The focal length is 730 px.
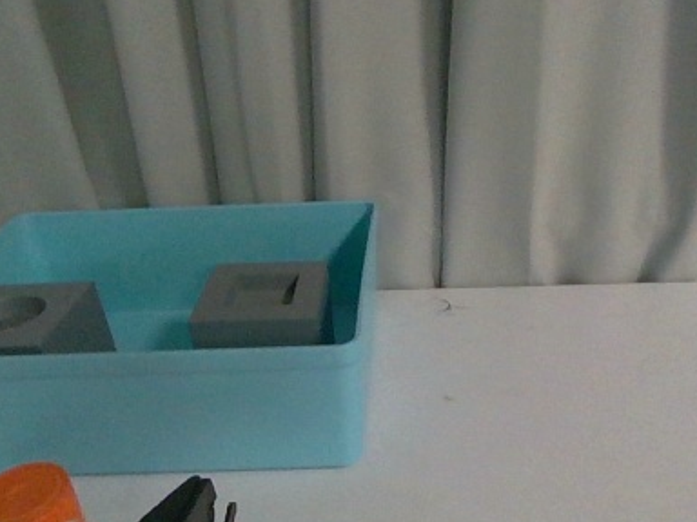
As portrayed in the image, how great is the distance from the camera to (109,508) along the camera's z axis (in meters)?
0.470

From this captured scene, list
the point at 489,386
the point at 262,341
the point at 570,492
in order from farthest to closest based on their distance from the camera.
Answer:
1. the point at 489,386
2. the point at 262,341
3. the point at 570,492

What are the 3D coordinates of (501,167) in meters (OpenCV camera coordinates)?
(0.133, -0.080, 0.622)

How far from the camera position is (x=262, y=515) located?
452mm

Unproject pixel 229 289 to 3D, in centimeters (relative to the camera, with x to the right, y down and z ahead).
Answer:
(-8.6, 2.1, 54.4)

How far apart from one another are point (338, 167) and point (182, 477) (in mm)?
290

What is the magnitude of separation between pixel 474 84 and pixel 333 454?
0.312m

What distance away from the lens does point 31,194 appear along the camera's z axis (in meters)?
0.676

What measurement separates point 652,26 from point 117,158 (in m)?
0.467

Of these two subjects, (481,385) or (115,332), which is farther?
(115,332)

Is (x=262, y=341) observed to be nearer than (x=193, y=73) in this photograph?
Yes

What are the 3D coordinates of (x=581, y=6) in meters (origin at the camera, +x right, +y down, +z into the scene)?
(0.181, -0.198, 0.561)

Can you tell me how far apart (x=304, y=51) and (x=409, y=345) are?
10.09 inches

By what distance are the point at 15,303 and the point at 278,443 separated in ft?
0.760

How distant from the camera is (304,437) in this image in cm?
46.9

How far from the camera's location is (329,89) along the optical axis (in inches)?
23.69

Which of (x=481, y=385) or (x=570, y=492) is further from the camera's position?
(x=481, y=385)

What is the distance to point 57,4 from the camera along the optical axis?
2.011ft

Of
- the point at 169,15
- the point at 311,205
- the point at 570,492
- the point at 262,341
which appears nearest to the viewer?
the point at 570,492

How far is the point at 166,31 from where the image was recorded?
0.597 metres

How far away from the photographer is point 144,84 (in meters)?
0.610

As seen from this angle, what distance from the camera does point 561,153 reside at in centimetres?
62.1

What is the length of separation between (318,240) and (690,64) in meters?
0.345
